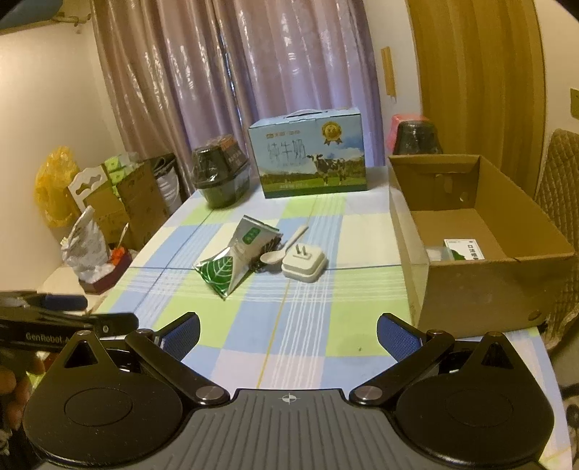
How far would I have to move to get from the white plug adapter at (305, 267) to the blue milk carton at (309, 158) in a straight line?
Approx. 315 mm.

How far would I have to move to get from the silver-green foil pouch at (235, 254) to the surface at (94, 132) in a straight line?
Approx. 1898 mm.

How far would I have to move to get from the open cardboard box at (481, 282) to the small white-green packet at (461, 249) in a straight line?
Approx. 125 mm.

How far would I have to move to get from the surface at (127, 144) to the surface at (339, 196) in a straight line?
Approx. 1795 mm.

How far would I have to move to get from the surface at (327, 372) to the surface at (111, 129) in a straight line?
Approx. 2189 mm.

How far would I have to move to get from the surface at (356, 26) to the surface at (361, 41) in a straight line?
Approx. 89 mm.

